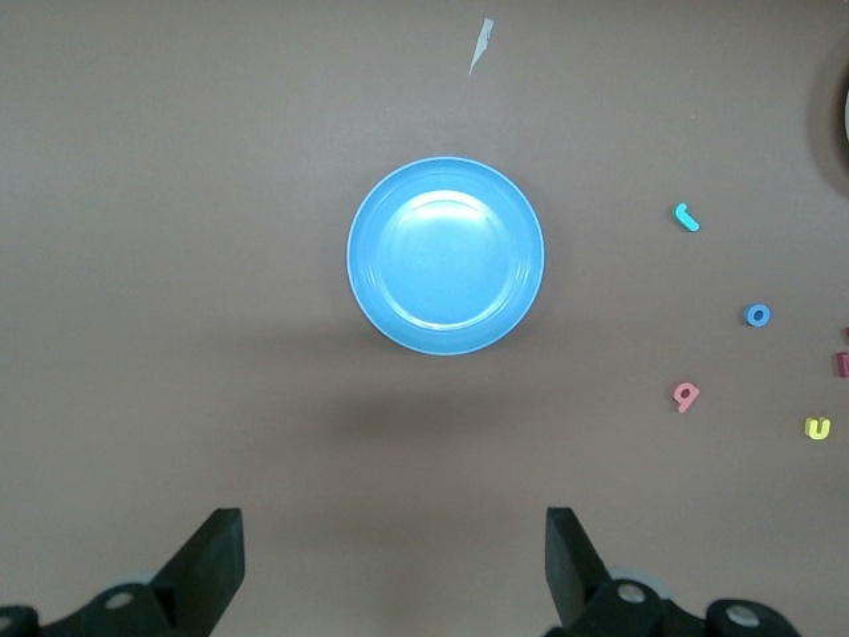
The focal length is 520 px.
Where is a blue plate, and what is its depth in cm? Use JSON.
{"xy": [446, 258], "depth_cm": 53.5}
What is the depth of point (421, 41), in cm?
50.2
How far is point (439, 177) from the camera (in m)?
0.514
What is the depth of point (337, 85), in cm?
50.7
